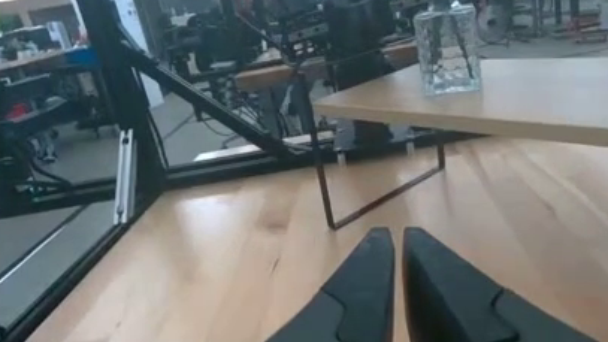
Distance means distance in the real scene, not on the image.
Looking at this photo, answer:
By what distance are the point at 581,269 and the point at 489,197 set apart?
0.525ft

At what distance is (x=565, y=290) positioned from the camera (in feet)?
1.170

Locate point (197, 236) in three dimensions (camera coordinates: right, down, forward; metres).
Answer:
(-0.124, 0.078, 0.596)

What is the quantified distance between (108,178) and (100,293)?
0.353m

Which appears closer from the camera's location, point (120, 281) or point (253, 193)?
point (120, 281)

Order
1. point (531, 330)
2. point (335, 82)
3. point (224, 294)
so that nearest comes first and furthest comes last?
point (531, 330), point (224, 294), point (335, 82)

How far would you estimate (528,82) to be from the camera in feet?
1.283

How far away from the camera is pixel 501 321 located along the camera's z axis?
6.2cm

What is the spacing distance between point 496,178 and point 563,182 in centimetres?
7.6

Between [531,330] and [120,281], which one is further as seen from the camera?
[120,281]

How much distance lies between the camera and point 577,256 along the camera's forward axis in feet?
1.285

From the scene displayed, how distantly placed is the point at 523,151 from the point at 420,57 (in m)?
0.287

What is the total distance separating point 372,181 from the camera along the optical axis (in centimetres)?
63.9

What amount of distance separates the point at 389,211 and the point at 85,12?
0.505 metres

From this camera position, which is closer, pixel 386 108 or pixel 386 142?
pixel 386 108

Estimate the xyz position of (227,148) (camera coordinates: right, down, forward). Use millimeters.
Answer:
(-136, -42, 911)

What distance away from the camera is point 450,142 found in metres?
0.708

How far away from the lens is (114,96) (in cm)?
73.9

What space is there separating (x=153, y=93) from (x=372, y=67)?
1.211ft

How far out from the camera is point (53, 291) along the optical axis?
0.541m

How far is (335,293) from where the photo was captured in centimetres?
7.2

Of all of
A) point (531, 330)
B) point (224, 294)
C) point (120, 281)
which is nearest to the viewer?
point (531, 330)

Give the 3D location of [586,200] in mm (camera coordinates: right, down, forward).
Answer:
(292, 31, 470)
